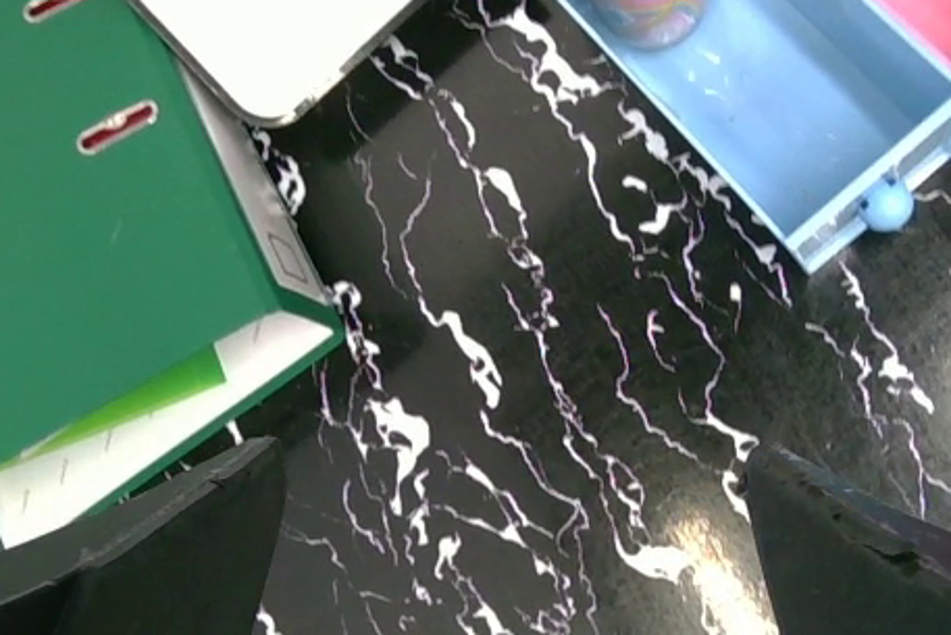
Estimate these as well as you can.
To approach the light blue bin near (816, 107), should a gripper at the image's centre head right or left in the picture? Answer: Right.
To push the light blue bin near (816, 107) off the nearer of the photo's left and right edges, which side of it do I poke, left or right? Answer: Left.
